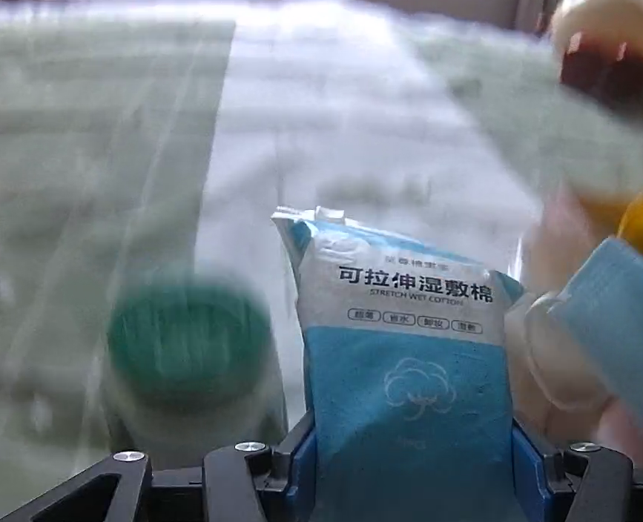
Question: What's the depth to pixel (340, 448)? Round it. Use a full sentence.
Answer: Relative to the camera, pixel (340, 448) sits at a depth of 0.12 m.

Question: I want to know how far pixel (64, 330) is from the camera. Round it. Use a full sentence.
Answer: Measured from the camera, pixel (64, 330) is 0.30 m away.

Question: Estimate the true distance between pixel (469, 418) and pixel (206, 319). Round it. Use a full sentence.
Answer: Measured point to point, pixel (469, 418) and pixel (206, 319) are 0.12 m apart.

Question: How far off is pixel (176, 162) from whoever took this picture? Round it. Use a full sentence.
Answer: Pixel (176, 162) lies at roughly 0.48 m from the camera.

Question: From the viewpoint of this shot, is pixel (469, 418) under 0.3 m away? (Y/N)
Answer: Y.

